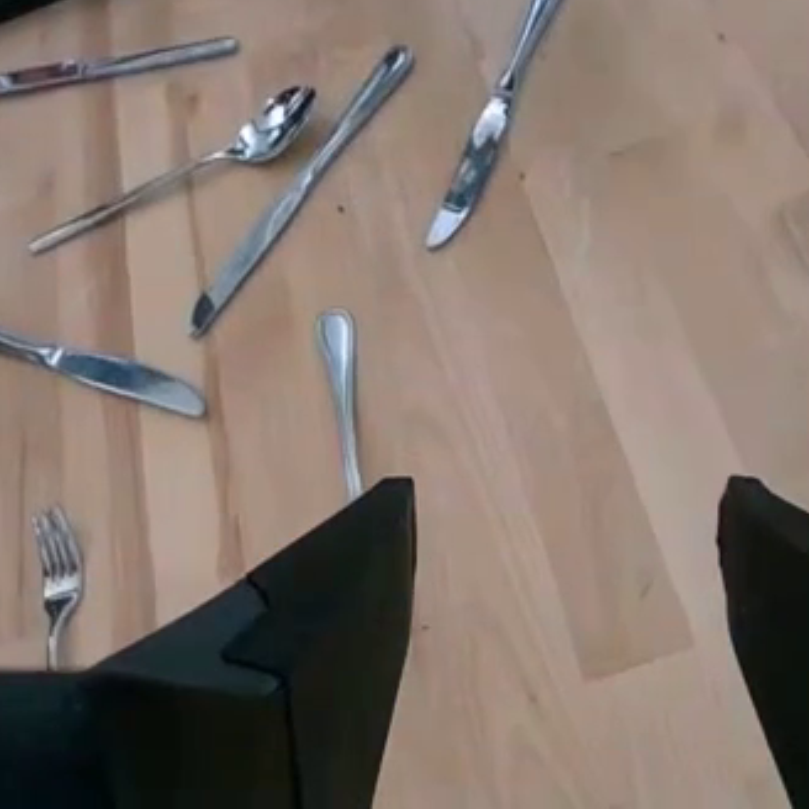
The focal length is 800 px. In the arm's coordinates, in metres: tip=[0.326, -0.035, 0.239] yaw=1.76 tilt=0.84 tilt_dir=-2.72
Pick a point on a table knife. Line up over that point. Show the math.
Table knife: at (388, 72)
Where the gripper would land: (671, 670)
Error right in the image ≈ -0.138 m
Error up in the image ≈ 0.343 m
Image right, in the arm's axes = (cos(yaw), sin(yaw)) = (cos(1.76), sin(1.76)) = (-0.188, 0.982)
Image up, in the arm's axes = (-sin(yaw), cos(yaw)) = (-0.982, -0.188)
Move = error right * image right + error up * image up = -0.138 * (-0.188, 0.982) + 0.343 * (-0.982, -0.188) = (-0.311, -0.200) m
New position = tip + move = (0.326, -0.035) + (-0.311, -0.200) = (0.015, -0.235) m
Length of the move = sqrt((-0.311)^2 + (-0.200)^2) = 0.370 m
Lined up before moving (within 0.02 m)? 0.370 >= 0.02, so no
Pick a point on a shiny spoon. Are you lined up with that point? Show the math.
Shiny spoon: at (270, 134)
Where the gripper would land: (671, 670)
Error right in the image ≈ -0.207 m
Error up in the image ≈ 0.300 m
Image right, in the arm's axes = (cos(yaw), sin(yaw)) = (cos(1.76), sin(1.76)) = (-0.188, 0.982)
Image up, in the arm's axes = (-sin(yaw), cos(yaw)) = (-0.982, -0.188)
Move = error right * image right + error up * image up = -0.207 * (-0.188, 0.982) + 0.300 * (-0.982, -0.188) = (-0.256, -0.260) m
New position = tip + move = (0.326, -0.035) + (-0.256, -0.260) = (0.070, -0.295) m
Length of the move = sqrt((-0.256)^2 + (-0.260)^2) = 0.365 m
Lined up (within 0.02 m)? 0.365 >= 0.02, so no
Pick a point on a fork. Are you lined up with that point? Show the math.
Fork: at (50, 524)
Where the gripper would land: (671, 670)
Error right in the image ≈ -0.308 m
Error up in the image ≈ 0.074 m
Image right, in the arm's axes = (cos(yaw), sin(yaw)) = (cos(1.76), sin(1.76)) = (-0.188, 0.982)
Image up, in the arm's axes = (-sin(yaw), cos(yaw)) = (-0.982, -0.188)
Move = error right * image right + error up * image up = -0.308 * (-0.188, 0.982) + 0.074 * (-0.982, -0.188) = (-0.015, -0.316) m
New position = tip + move = (0.326, -0.035) + (-0.015, -0.316) = (0.311, -0.351) m
Length of the move = sqrt((-0.015)^2 + (-0.316)^2) = 0.316 m
Lined up (within 0.02 m)? 0.316 >= 0.02, so no
